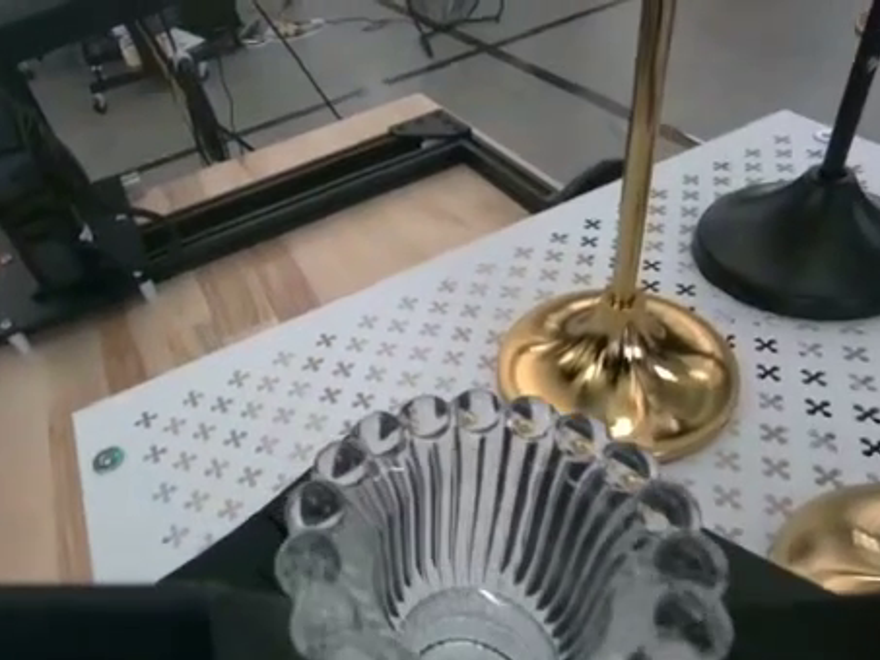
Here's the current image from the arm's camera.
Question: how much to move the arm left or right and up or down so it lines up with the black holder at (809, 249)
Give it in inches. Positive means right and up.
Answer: [4.6, 0.7]

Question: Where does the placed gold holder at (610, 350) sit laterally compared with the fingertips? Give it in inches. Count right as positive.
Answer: 1.9

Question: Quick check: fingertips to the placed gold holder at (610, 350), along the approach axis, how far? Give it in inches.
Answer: 2.5

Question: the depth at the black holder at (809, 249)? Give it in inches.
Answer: 7.5

